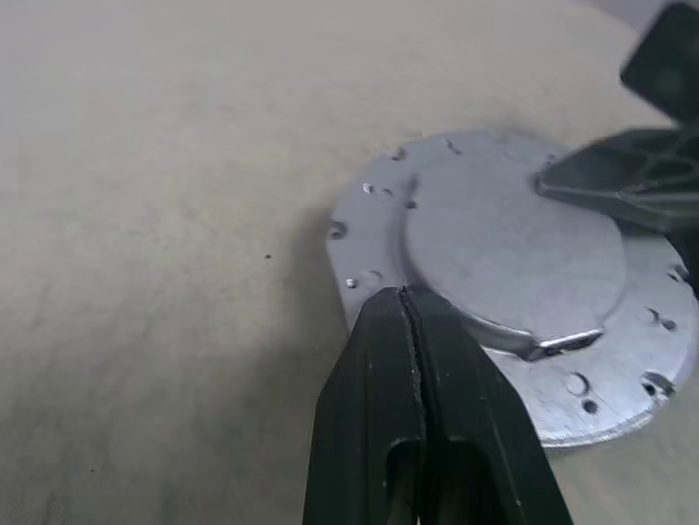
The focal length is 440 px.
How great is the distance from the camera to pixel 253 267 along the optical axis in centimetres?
14.1

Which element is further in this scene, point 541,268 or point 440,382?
point 541,268

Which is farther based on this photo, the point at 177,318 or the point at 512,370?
the point at 177,318

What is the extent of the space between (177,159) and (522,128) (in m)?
0.174

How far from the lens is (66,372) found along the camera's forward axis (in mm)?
105

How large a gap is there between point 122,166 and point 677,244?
179 millimetres

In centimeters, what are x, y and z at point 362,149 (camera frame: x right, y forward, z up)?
(0.6, 20.1, 5.2)

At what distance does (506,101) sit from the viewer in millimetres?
251

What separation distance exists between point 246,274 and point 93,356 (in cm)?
4.7

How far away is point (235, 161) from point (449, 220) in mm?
96

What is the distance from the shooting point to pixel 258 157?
0.178 m

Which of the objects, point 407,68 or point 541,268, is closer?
point 541,268

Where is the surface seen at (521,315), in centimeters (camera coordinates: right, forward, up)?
(3.9, 10.0, -1.2)

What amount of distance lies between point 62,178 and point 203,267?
0.196 feet

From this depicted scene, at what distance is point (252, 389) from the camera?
11.4cm

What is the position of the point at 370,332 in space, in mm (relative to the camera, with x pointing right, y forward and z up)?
(4, 76, -12)

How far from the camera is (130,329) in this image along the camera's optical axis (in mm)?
116

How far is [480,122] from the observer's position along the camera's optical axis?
0.228m

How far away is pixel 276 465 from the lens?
4.06 inches

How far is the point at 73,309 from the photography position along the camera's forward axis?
0.381 ft

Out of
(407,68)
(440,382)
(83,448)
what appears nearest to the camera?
(440,382)

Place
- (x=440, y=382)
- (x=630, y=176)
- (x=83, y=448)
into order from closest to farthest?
1. (x=440, y=382)
2. (x=83, y=448)
3. (x=630, y=176)

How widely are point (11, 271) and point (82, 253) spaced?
0.058ft
